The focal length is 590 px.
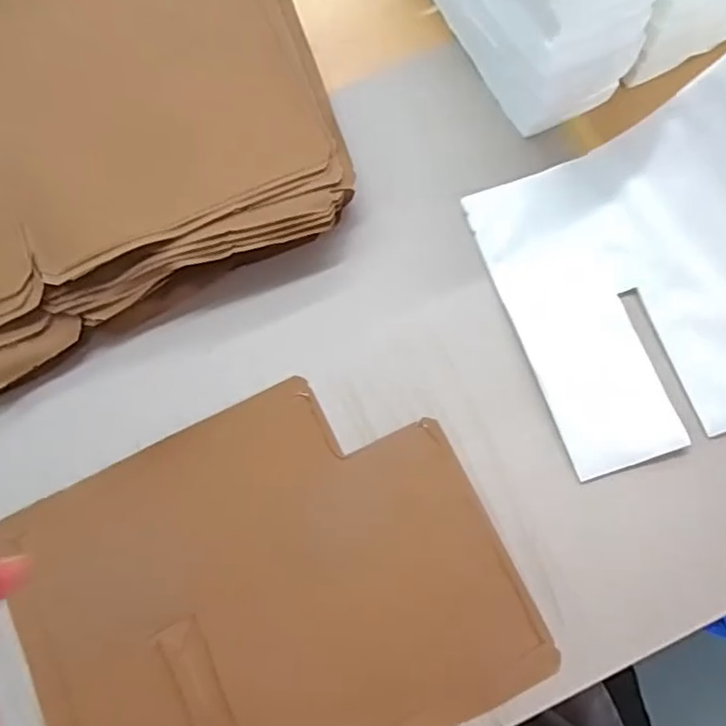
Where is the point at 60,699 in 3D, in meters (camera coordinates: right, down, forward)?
(-0.151, 0.169, 0.281)

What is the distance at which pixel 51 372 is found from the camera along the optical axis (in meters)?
0.329

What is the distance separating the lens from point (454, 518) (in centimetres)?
31.4

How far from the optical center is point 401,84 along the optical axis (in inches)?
14.82

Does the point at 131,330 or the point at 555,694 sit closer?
the point at 555,694

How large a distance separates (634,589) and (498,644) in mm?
75

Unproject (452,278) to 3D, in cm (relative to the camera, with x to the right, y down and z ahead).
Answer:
(5.2, -4.8, 34.7)

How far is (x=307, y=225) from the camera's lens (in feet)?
1.092

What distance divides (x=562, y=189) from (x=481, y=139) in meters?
0.059

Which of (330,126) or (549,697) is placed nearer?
(549,697)

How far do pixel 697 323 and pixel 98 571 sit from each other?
13.70 inches

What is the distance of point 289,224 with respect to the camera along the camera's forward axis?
0.332m

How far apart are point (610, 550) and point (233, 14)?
1.231 feet

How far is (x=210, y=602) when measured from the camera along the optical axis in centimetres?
29.5

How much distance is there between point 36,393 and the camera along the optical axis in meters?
0.334

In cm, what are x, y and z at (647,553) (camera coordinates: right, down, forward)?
(14.8, 10.0, 30.4)

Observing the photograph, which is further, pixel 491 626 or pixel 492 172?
pixel 492 172

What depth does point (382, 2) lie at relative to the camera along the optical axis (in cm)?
40.0

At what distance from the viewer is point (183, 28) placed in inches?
14.49

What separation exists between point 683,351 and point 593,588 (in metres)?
0.139

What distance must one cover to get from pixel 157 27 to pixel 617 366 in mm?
337
